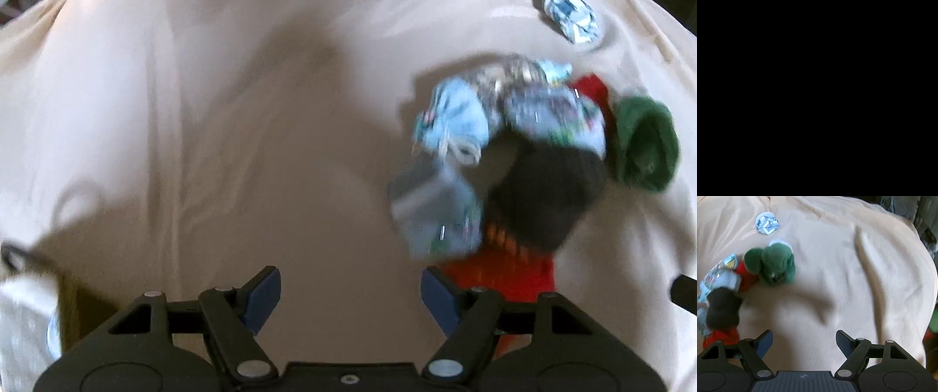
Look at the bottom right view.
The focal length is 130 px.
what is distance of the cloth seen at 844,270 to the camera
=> Roughly 23.2 cm from the viewpoint.
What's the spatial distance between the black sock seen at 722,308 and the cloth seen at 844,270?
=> About 20.6 cm apart.
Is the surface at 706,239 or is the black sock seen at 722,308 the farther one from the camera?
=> Farther: the surface at 706,239
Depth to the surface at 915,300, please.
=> The camera is 19.7 cm from the surface at 915,300.
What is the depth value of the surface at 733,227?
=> 28.9 cm, roughly.
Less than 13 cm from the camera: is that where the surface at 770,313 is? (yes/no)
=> No
